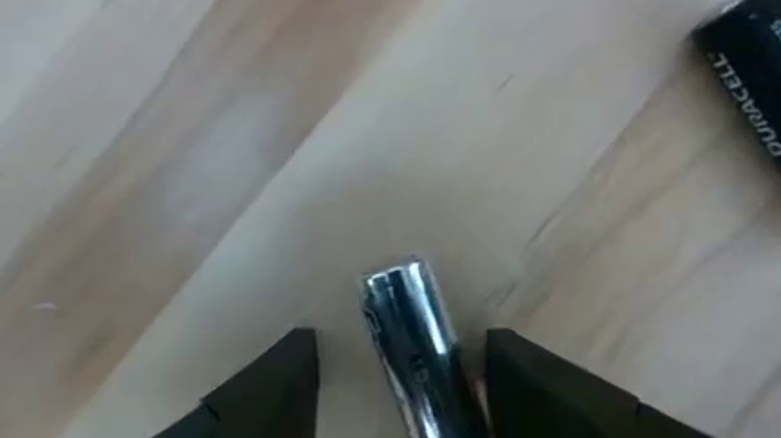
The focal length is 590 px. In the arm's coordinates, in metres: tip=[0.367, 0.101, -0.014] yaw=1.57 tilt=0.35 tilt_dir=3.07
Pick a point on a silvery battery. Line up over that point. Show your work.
Silvery battery: pixel (433, 399)
Where the gripper would land: (402, 357)
Error right in the picture: about 0.003 m
Error up in the picture: about -0.003 m
Picture right, in the arm's axes = (cos(yaw), sin(yaw)) = (cos(1.57), sin(1.57)) = (0.001, 1.000)
Picture up, in the arm's axes = (-sin(yaw), cos(yaw)) = (-1.000, 0.001)
Move = error right * picture right + error up * picture up = 0.003 * (0.001, 1.000) + (-0.003) * (-1.000, 0.001) = (0.003, 0.003) m
Target = tip + move = (0.367, 0.101) + (0.003, 0.003) = (0.370, 0.104) m
Length of the move = sqrt(0.003^2 + 0.003^2) = 0.004 m
Lined up before moving (within 0.02 m)? 0.004 < 0.02, so yes
